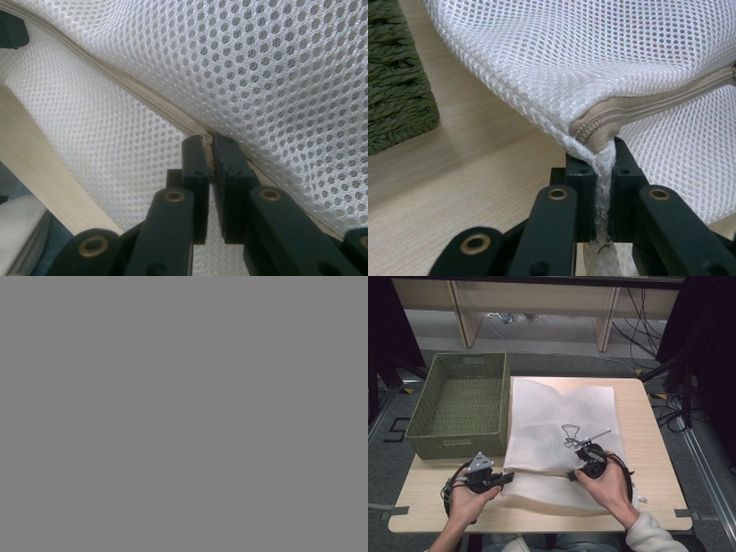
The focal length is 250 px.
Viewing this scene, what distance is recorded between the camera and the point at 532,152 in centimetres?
18.2

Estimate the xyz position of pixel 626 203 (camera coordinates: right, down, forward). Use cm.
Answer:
(2.4, 2.1, 7.9)

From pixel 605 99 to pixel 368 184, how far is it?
5.70 inches

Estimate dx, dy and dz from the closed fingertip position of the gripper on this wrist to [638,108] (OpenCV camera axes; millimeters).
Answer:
(37, -21, 46)

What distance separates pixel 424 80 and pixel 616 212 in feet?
0.434

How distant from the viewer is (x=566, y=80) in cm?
12.0

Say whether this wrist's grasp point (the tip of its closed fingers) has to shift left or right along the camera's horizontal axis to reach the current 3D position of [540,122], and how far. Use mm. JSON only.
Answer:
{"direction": "left", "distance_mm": 23}

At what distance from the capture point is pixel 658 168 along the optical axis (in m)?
0.157

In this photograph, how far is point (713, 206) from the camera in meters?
0.158

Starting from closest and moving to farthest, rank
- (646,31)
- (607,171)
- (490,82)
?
(607,171)
(490,82)
(646,31)

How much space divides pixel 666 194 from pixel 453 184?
0.131 m

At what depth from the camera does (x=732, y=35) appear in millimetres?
173

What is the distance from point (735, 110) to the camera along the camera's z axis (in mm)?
195

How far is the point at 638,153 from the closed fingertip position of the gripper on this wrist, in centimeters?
6.0

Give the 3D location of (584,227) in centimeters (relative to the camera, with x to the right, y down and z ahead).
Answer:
(1.1, 2.9, 8.0)

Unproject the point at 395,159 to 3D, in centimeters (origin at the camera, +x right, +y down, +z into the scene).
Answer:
(-9.8, 1.3, 16.5)

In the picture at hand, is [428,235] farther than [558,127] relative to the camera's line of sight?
Yes

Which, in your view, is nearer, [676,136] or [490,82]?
[490,82]

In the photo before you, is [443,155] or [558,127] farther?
[443,155]

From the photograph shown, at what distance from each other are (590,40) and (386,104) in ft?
0.422

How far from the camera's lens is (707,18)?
0.163 meters

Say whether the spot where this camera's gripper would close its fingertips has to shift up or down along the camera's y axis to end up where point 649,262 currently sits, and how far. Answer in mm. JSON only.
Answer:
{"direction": "down", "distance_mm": 31}

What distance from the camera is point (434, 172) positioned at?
0.163m

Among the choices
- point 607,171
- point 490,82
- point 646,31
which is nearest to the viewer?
point 607,171

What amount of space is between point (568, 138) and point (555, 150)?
0.297 ft

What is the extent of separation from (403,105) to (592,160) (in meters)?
0.121

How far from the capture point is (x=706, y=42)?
0.162m
